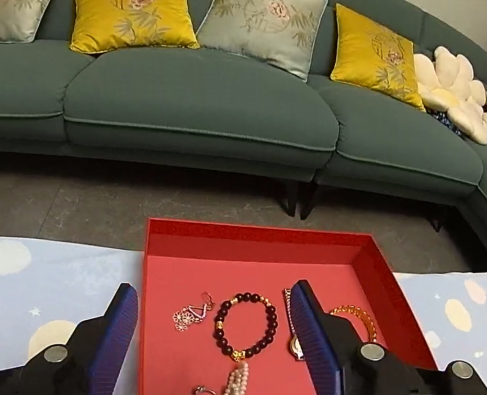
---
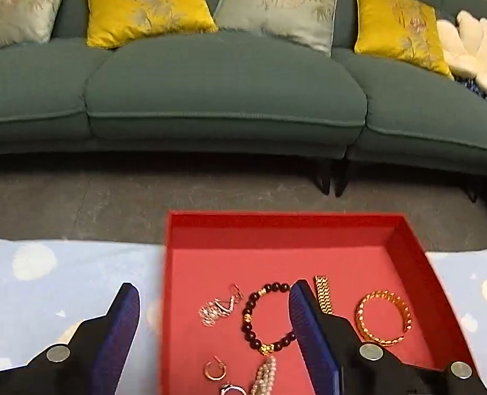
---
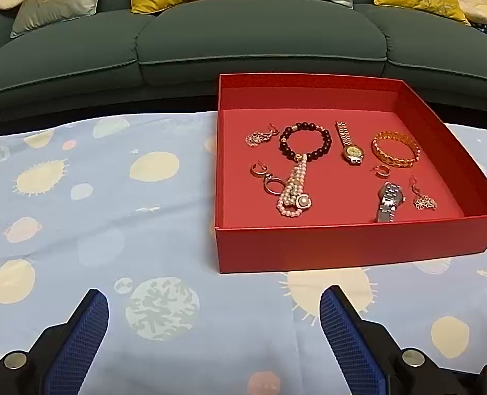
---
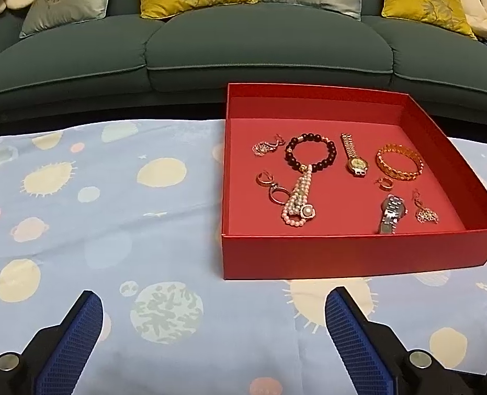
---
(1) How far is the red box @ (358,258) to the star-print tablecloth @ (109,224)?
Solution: Roughly 20.6cm in a straight line.
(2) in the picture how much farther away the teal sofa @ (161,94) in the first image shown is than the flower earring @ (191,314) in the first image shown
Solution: 46.0cm.
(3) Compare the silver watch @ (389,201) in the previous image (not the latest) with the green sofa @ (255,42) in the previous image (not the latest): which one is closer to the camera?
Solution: I'd say the silver watch.
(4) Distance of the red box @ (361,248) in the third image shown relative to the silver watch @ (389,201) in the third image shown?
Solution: About 8.3cm, straight-line.
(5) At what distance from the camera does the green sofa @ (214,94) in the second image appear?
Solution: It's roughly 71.1cm from the lens.
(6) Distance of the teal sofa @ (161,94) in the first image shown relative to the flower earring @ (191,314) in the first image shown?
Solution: Around 59.2cm, point to point.
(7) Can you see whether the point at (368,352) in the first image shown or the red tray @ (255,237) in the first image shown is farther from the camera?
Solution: The red tray @ (255,237) in the first image shown is the more distant one.
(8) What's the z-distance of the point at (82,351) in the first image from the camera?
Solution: Depth: 7.3cm.
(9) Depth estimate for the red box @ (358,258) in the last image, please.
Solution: It's about 21.3cm away.
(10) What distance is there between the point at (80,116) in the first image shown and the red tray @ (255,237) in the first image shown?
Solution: Close to 57.8cm.
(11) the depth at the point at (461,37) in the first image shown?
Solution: I'd estimate 135.7cm.
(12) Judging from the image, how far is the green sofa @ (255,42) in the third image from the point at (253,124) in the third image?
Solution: approx 53.0cm
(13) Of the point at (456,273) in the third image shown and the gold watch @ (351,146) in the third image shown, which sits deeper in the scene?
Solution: The gold watch @ (351,146) in the third image shown.
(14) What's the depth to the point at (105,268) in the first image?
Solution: 27.6cm or so.
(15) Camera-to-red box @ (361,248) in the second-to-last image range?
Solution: Depth: 21.1cm.
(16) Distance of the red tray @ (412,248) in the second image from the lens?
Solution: Depth: 29.0cm.
